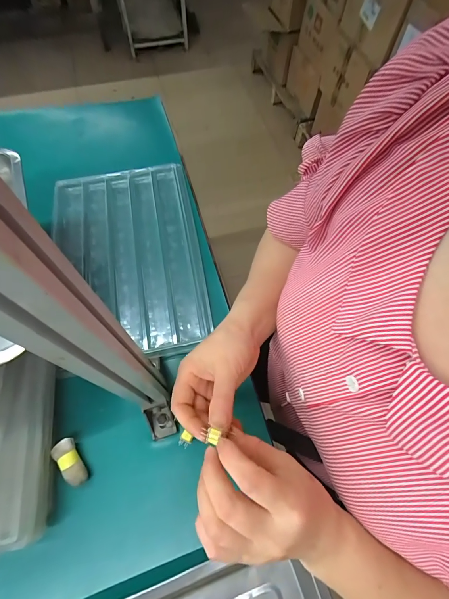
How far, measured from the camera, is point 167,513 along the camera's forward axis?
0.337 metres

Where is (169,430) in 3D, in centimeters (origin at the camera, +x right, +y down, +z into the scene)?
(-6.4, 15.2, 36.1)

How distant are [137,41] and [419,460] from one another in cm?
252.7

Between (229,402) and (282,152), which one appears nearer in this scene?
(229,402)

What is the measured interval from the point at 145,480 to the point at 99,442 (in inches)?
2.71

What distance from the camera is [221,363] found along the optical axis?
0.895ft

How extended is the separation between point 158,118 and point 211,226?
0.763 m

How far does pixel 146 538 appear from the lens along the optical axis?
0.323 meters

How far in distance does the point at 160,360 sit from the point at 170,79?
2015 millimetres

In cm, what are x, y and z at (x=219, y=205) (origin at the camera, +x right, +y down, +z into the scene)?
(-2.5, -44.4, 146.3)

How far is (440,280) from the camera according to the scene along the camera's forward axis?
181 millimetres

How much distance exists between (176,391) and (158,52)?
2.513 meters

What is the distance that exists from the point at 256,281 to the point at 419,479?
0.763 ft

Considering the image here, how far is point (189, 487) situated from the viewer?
1.155 feet

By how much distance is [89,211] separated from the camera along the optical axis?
19.32 inches

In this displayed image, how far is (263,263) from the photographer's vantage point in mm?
367

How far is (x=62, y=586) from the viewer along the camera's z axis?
303 mm

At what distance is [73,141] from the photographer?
665 millimetres

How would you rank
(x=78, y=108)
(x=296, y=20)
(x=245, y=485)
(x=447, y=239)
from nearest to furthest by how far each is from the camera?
(x=447, y=239), (x=245, y=485), (x=78, y=108), (x=296, y=20)

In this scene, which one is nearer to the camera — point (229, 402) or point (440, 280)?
point (440, 280)

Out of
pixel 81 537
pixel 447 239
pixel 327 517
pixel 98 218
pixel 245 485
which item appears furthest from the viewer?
pixel 98 218

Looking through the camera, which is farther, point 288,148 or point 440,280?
point 288,148

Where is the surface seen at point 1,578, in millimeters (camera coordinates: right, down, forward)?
(-221, 277, 308)
